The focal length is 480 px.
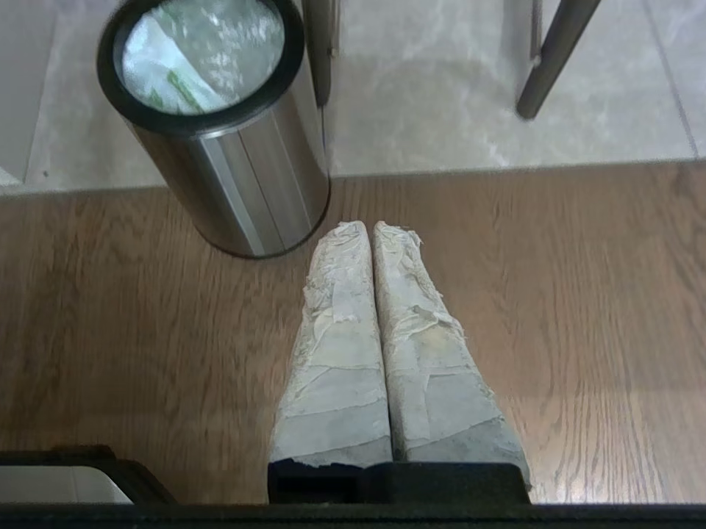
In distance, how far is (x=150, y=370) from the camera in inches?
26.60

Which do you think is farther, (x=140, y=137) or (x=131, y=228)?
(x=131, y=228)

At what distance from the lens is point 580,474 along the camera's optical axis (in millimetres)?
650

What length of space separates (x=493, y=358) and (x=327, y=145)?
0.432 m

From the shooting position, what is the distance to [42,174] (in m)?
0.777

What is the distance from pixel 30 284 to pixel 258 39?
53.6 cm

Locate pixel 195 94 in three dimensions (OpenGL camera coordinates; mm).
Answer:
(-154, 166, -457)

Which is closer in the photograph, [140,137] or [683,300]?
[140,137]

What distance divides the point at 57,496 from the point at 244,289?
368 millimetres

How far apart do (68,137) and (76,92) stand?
93 millimetres

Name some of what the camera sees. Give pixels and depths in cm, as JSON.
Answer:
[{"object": "trash bag", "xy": [193, 52], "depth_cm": 47.2}, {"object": "steel bin", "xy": [244, 177], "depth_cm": 51.3}]

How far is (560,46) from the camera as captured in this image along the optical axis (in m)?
0.665

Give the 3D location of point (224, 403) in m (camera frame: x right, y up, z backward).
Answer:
(-0.183, -0.198, -0.663)

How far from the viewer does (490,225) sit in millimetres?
761

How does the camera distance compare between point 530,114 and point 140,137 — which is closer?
point 140,137

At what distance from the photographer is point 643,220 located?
0.769 m

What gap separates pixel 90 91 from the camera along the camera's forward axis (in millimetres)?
833

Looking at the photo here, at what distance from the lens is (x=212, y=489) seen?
629 millimetres
